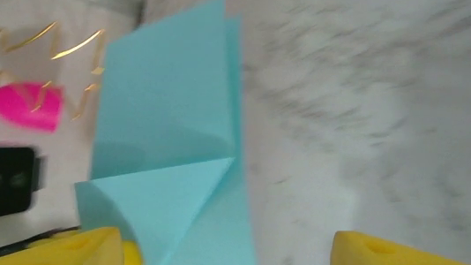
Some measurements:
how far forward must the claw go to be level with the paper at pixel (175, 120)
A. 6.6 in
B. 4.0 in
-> B
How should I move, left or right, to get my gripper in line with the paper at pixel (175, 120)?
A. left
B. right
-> A
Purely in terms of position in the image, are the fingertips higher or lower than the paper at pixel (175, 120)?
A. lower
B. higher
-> A
